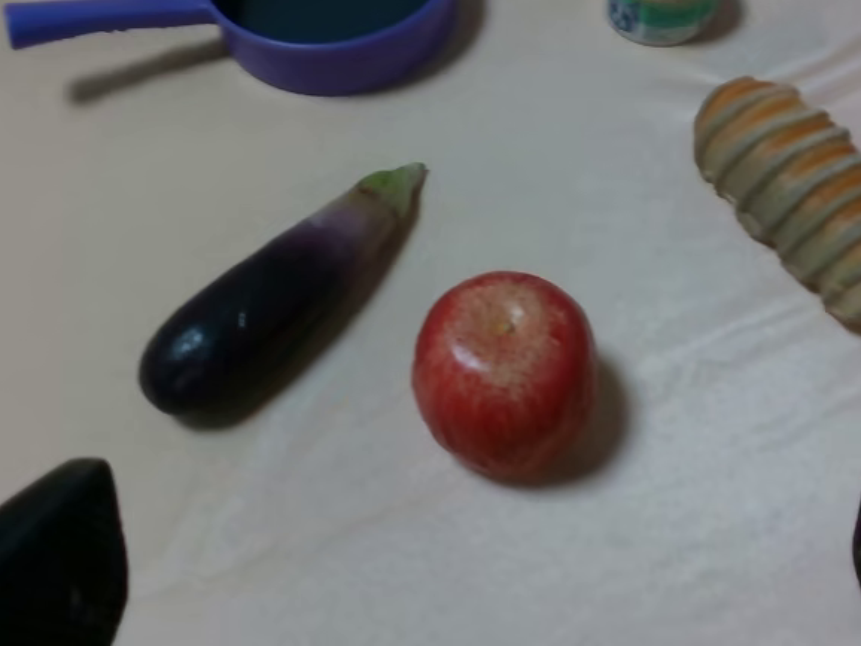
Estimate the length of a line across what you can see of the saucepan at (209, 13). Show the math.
Physical size ≈ 22.1 cm
Edge pixels: (5, 13), (455, 13)
Size in pixels = 455 - 5 = 450 px
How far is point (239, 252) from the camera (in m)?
0.441
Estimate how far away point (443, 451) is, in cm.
39.4
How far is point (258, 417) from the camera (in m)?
0.402
